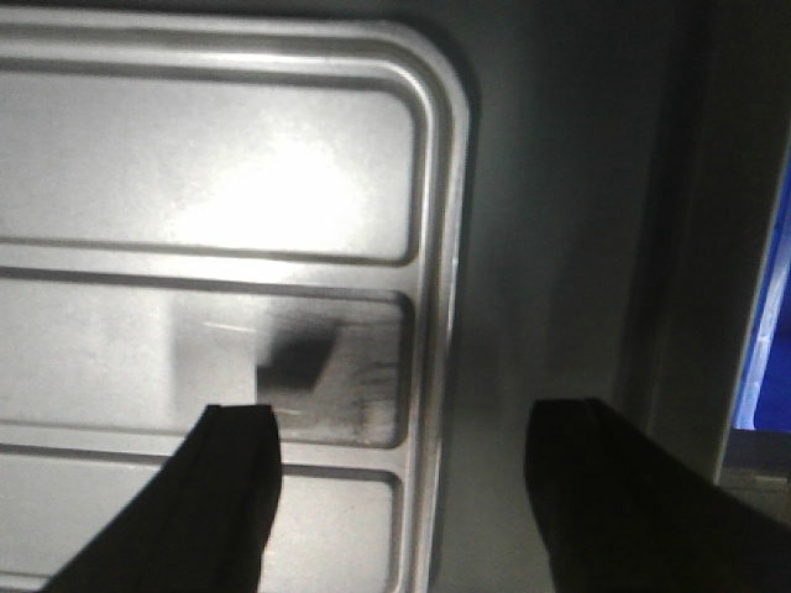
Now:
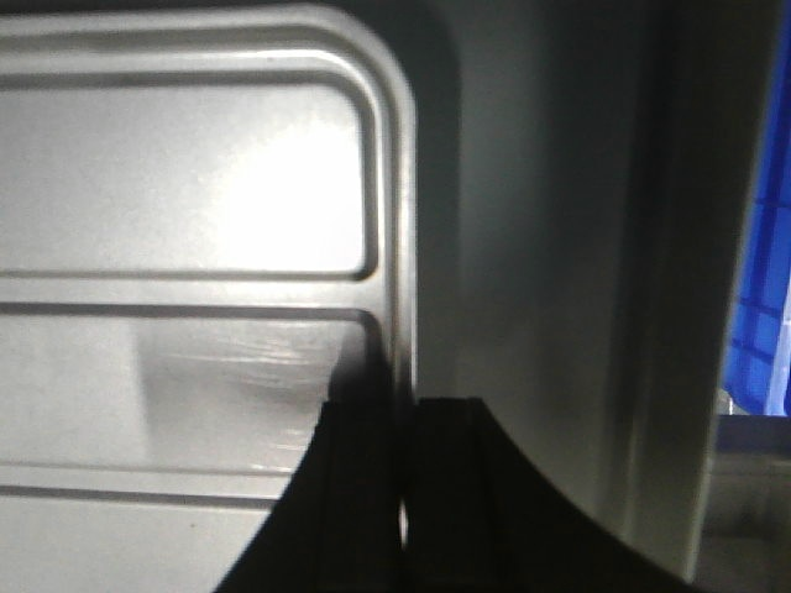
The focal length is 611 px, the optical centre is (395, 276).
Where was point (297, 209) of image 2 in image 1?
[347, 202]
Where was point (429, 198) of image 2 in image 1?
[468, 200]
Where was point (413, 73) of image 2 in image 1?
[465, 83]
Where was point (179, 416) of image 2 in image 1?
[214, 392]
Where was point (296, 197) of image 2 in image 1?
[347, 191]
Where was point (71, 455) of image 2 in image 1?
[102, 424]
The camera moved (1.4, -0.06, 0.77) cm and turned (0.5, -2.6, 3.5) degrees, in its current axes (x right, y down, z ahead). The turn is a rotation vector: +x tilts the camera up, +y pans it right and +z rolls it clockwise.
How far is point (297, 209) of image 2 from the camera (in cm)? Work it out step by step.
Match in image 1: (347, 202)
Lens distortion: small
Corrected for the turn = (347, 202) rotated by (-0.5, 2.6, -3.5) degrees = (371, 210)
Disparity in x = 371 - 297 = 74 px
Pixels from centre = 371 - 395 = -24 px
Depth = (focal length * move right - pixels from centre * move ahead) / disparity = (611 * 1.4 - (-24) * 0.77) / 74 = (855.4 - (-18.48)) / 74 = 873.88 / 74 = 11.8 cm
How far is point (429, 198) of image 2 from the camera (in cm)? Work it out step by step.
Match in image 1: (468, 200)
Lens distortion: small
Corrected for the turn = (468, 200) rotated by (-0.5, 2.6, -3.5) degrees = (492, 200)
Disparity in x = 492 - 429 = 63 px
Pixels from centre = 492 - 395 = 97 px
Depth = (focal length * move right - pixels from centre * move ahead) / disparity = (611 * 1.4 - 97 * 0.77) / 63 = (855.4 - 74.69) / 63 = 780.71 / 63 = 12.4 cm
